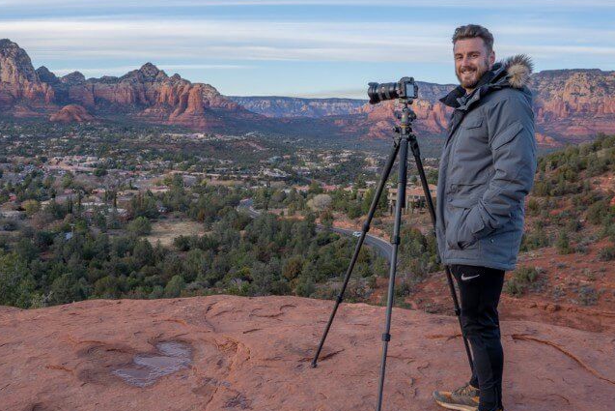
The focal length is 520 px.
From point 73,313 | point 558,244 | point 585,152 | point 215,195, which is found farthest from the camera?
point 215,195

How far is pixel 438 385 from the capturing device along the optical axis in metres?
4.00

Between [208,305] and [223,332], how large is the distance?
1071 millimetres

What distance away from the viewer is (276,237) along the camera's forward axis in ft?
98.4

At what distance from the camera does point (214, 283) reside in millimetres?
22313

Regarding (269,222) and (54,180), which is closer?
(269,222)

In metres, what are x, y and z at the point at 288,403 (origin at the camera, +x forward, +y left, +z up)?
(3.62, 0.14, -1.35)

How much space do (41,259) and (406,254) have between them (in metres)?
17.8

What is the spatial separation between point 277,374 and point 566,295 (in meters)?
12.7

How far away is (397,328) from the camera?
17.5 ft

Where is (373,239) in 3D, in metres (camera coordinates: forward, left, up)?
(32.93, -4.02, -2.08)

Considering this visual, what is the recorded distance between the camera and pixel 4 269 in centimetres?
1447

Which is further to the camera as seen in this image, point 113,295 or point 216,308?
point 113,295

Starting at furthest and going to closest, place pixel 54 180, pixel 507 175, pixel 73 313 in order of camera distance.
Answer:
1. pixel 54 180
2. pixel 73 313
3. pixel 507 175

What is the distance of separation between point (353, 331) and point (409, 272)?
1444 centimetres

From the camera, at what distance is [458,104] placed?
11.2ft

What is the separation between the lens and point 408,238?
976 inches

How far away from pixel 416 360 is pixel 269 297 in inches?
106

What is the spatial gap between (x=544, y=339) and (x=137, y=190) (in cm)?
5069

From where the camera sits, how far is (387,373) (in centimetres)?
417

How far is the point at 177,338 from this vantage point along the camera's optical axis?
4.89 m

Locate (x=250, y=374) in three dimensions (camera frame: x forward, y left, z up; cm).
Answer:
(408, 45, -131)

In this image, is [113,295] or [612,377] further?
[113,295]
